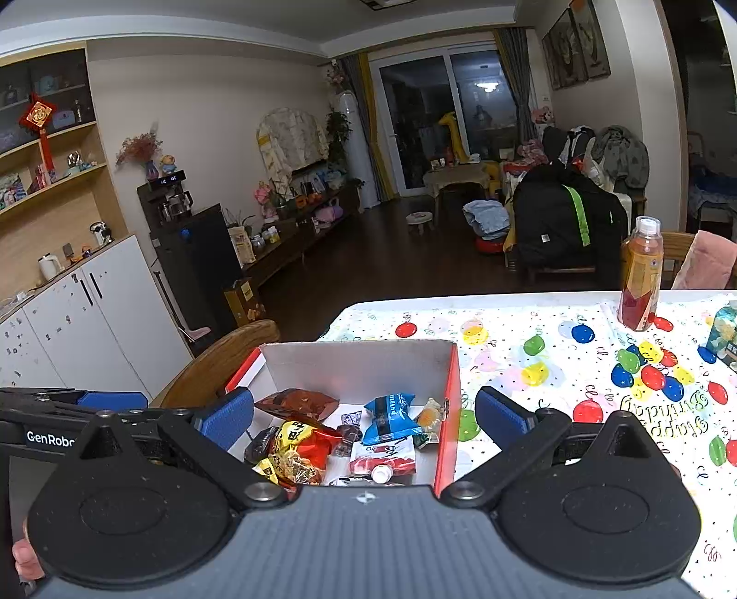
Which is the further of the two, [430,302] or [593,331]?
[430,302]

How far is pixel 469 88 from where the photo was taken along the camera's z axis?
3907mm

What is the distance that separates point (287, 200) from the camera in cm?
335.9

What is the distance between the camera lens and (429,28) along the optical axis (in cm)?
328.9

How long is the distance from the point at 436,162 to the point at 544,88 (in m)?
1.947

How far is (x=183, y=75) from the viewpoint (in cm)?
212.5

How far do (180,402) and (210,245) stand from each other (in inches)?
74.06

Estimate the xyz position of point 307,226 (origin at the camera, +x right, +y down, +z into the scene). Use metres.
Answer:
(-0.579, -0.829, 3.460)

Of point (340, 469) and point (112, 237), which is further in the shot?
point (112, 237)

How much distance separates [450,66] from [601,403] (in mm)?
4958

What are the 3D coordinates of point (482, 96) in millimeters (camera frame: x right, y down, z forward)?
(1625, -2899, 3913)

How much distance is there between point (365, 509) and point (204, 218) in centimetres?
242.7

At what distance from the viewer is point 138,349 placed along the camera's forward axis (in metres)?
1.658

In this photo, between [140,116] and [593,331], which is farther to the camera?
[140,116]

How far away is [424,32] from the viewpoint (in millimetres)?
3346

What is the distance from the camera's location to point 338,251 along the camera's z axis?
3.438 m

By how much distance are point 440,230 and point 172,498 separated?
135.55 inches

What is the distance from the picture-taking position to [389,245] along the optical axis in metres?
3.244

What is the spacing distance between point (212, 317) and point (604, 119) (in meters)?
3.324

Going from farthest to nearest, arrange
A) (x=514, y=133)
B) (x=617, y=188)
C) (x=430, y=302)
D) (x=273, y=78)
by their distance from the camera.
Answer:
(x=514, y=133), (x=273, y=78), (x=617, y=188), (x=430, y=302)

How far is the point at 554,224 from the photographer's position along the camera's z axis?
1.677 meters

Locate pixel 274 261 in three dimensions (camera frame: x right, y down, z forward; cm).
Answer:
(-77.6, -39.9, 291.3)

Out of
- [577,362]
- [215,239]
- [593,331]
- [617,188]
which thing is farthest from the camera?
[215,239]
